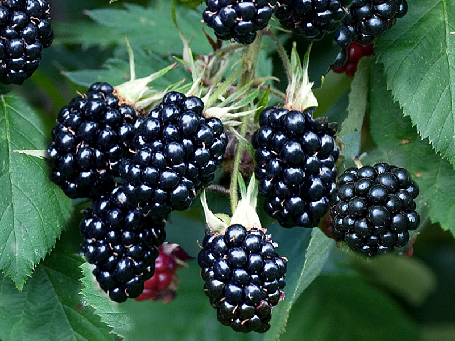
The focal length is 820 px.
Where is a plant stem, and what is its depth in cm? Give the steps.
Location: (244, 80)
Edge pixels: (232, 213), (259, 34)
Size in the image = √((259 − 232)² + (213 − 34)²) = 181 px
Real size ≈ 3.8 cm
Depth = focal length × real size / size in the image = 820 × 3.8 / 181 = 17.2 cm
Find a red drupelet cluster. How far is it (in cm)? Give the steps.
Location: (165, 274)
Edge pixels: (153, 300), (178, 245)
Size in the image = √((178 − 153)² + (300 − 245)²) = 60 px
Real size ≈ 1.4 cm
Depth = focal length × real size / size in the image = 820 × 1.4 / 60 = 19.1 cm
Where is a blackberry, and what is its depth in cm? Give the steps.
Location: (173, 155)
Edge pixels: (144, 211), (202, 102)
Size in the image = √((202 − 144)² + (211 − 102)²) = 123 px
Real size ≈ 2.3 cm
Depth = focal length × real size / size in the image = 820 × 2.3 / 123 = 15.3 cm
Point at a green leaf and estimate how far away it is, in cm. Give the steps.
Location: (122, 69)
Edge pixels: (64, 74), (182, 68)
Size in the image = √((182 − 64)² + (74 − 68)²) = 118 px
Real size ≈ 3.1 cm
Depth = focal length × real size / size in the image = 820 × 3.1 / 118 = 21.5 cm
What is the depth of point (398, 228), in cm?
15.6
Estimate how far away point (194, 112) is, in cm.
15.4
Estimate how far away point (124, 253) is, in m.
0.16
